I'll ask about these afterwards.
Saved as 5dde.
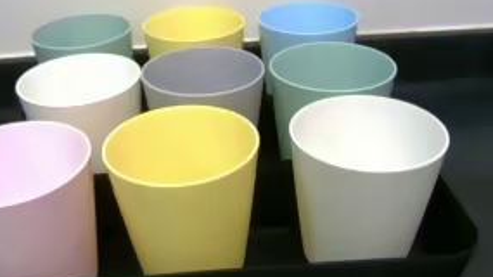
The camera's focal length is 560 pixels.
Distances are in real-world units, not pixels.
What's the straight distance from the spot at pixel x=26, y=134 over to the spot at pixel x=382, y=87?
approx. 19.5 centimetres
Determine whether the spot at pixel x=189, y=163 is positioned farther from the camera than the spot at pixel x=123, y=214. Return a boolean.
true
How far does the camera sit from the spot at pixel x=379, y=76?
approx. 35.3 centimetres
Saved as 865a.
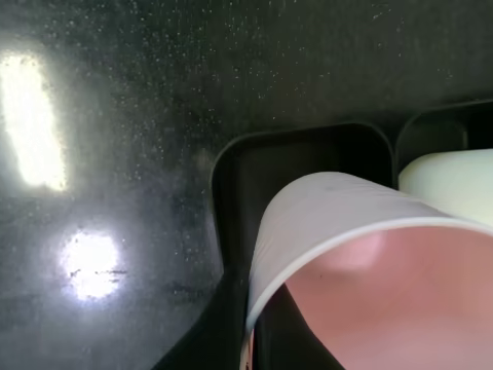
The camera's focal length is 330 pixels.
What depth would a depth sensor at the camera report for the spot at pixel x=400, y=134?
approx. 20.6 centimetres
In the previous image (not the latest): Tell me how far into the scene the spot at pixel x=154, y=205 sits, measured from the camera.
approx. 24.2 centimetres
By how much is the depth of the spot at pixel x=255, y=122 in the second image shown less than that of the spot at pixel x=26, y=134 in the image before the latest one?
9.7 centimetres
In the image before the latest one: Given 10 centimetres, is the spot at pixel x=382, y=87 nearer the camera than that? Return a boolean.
false
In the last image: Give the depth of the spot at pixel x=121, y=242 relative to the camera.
approx. 17.8 centimetres
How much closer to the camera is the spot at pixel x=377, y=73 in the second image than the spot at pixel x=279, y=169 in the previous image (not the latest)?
12.6 centimetres
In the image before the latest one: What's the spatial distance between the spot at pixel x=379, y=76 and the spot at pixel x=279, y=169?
approx. 8.9 centimetres
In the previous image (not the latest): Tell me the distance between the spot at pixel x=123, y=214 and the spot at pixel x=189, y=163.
approx. 5.4 centimetres
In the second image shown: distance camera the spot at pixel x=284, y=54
approx. 18.5 centimetres
